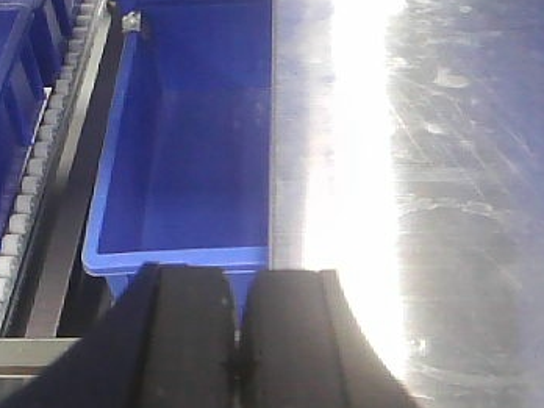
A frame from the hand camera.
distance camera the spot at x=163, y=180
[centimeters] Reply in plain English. 100.4 cm or so.
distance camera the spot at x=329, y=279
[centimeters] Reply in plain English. 12.1 cm or so.
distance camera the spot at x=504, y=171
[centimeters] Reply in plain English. 28.4 cm or so.
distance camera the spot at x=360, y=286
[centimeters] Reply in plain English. 24.5 cm or so.
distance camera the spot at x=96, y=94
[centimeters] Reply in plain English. 114.3 cm or so.
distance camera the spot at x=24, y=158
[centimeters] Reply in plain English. 105.2 cm or so.
